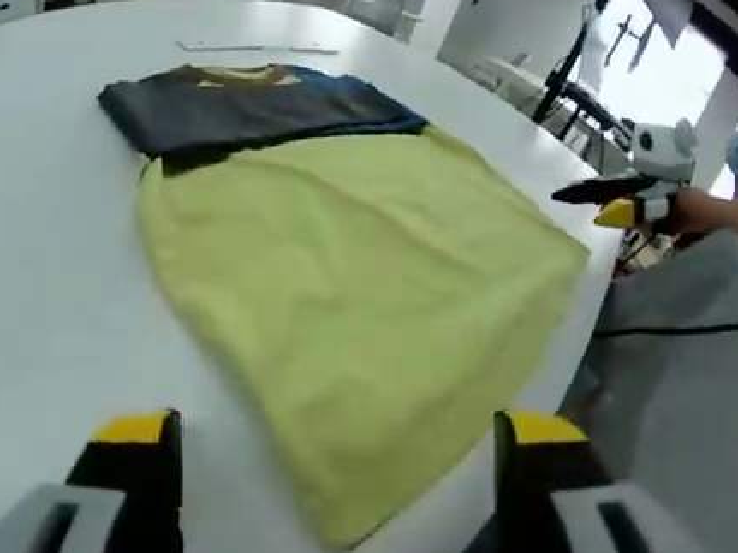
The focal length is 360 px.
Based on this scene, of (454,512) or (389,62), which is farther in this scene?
(389,62)

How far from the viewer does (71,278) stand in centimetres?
13.6

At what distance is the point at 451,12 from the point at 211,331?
5.180 m

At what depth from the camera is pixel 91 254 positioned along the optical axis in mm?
150

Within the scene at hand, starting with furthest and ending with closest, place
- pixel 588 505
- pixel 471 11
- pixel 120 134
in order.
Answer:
pixel 471 11 → pixel 120 134 → pixel 588 505

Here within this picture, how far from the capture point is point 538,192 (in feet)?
1.395

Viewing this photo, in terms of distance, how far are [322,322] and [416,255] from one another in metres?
0.091

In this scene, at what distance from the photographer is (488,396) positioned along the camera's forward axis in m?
0.184

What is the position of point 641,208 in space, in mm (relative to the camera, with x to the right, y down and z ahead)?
(289, -67, 295)

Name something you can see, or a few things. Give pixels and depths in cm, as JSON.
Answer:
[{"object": "yellow shirt", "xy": [355, 266], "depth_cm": 21.0}, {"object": "thin white strip", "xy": [259, 47], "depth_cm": 46.1}]

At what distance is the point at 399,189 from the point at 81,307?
0.790 ft

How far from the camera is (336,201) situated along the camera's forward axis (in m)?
0.245

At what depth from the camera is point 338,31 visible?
29.16 inches

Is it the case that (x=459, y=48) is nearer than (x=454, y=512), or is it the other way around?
(x=454, y=512)

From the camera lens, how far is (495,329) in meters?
0.220

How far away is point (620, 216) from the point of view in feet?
0.965

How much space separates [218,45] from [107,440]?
21.40 inches

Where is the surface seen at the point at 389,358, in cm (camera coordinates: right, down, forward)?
(1.1, 4.1, 17.6)
